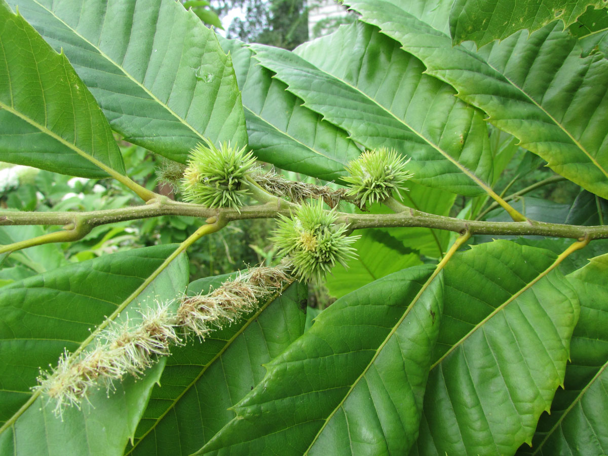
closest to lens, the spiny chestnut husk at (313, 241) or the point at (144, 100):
the spiny chestnut husk at (313, 241)
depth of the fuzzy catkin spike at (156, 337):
6.5 inches
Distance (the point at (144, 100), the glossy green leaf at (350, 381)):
5.5 inches
